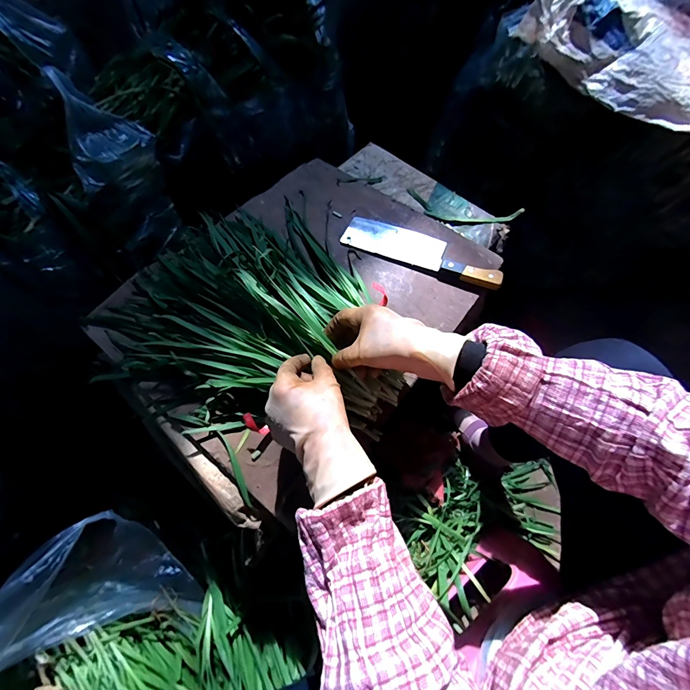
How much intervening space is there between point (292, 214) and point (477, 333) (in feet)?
1.307

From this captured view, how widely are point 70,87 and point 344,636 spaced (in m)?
0.836

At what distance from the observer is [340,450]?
12.67 inches

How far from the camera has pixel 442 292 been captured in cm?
53.4

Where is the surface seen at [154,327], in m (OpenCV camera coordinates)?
(-0.292, -0.026, 0.511)

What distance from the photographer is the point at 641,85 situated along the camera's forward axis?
20.25 inches

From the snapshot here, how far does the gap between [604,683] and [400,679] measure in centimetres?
14.9

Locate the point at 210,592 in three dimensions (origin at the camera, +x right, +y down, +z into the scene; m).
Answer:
(-0.228, 0.421, 0.566)

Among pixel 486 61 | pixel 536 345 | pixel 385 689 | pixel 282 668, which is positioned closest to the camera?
pixel 385 689

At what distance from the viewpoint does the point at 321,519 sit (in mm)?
276

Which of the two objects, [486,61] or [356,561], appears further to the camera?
[486,61]

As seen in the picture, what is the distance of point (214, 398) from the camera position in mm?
453

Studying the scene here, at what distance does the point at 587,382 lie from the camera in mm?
296

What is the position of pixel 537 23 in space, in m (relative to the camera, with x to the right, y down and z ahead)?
(0.315, -0.525, 0.546)

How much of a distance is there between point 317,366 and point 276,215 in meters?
0.338

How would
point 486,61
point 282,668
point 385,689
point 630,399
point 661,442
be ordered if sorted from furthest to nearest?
point 486,61 > point 282,668 > point 630,399 > point 661,442 > point 385,689

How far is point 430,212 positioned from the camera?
2.028 feet

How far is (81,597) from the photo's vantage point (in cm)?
48.6

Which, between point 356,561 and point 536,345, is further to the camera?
point 536,345

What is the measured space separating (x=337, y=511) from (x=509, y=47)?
0.889m

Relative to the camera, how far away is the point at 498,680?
12.50 inches

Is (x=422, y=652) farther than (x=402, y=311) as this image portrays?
No

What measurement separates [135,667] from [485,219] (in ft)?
2.901
